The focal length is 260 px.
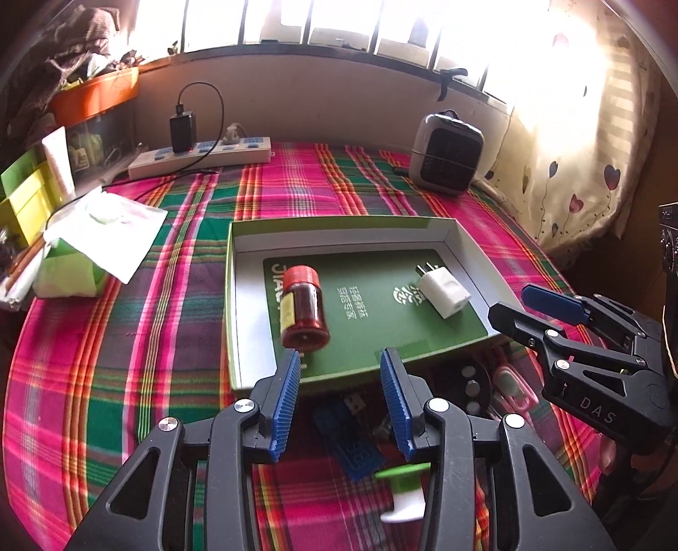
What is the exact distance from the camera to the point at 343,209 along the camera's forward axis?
31.0 cm

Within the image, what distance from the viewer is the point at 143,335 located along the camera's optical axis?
15.9 cm

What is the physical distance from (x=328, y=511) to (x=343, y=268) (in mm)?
195

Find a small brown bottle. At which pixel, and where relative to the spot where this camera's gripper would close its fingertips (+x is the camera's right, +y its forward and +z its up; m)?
[303,309], offset (-0.020, 0.019, 0.023)

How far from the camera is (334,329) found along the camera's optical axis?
19.3cm

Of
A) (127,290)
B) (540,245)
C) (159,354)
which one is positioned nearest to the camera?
(159,354)

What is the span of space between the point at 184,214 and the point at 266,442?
28.5 cm

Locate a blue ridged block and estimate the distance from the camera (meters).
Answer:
(351, 444), 0.128 meters

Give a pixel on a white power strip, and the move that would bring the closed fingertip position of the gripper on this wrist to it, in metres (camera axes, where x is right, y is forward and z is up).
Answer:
(237, 154), offset (-0.161, 0.225, 0.248)

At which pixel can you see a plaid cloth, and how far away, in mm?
(126,339), 153 mm

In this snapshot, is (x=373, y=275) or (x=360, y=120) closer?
(x=373, y=275)

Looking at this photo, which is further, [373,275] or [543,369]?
[373,275]

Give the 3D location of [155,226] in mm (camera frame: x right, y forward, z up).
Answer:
(-203, 234, 69)

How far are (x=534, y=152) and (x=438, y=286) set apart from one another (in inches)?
21.72

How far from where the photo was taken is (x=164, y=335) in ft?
0.535

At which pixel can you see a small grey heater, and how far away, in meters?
(445, 154), 0.356 meters

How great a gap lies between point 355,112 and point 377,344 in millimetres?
510

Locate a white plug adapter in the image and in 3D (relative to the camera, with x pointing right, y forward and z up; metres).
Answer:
(443, 292), at (0.090, 0.212, -0.003)

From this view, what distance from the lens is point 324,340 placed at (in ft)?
0.508

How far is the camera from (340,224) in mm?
240

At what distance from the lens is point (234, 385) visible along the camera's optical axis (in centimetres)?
11.8

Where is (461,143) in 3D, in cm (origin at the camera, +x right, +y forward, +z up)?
(19.8, 33.9, 23.3)

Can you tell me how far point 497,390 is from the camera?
168 millimetres
